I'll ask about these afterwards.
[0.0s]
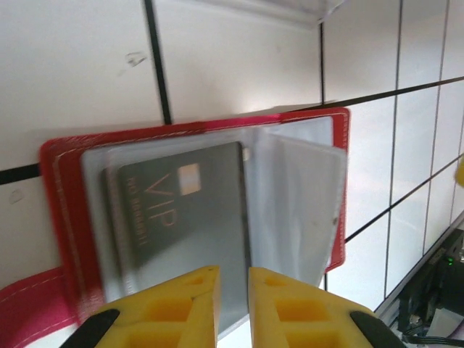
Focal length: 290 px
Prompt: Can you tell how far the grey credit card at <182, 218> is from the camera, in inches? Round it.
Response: Around 4 in

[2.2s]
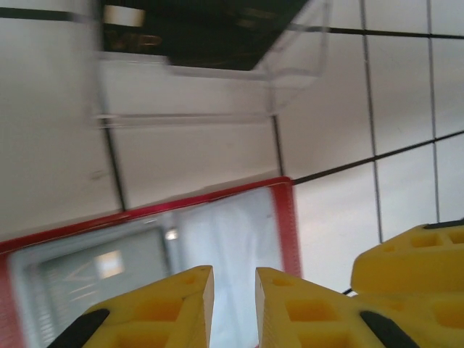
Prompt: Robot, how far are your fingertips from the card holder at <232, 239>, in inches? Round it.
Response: Around 3 in

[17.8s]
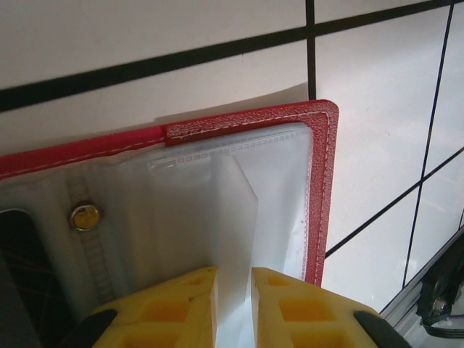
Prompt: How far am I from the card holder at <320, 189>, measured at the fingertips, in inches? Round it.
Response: Around 2 in

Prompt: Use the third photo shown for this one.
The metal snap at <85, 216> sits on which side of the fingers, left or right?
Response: Left

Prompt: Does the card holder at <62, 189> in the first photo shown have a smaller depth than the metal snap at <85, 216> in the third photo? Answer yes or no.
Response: No

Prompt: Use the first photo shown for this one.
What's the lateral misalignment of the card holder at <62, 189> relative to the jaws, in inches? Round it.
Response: Left by 2 in

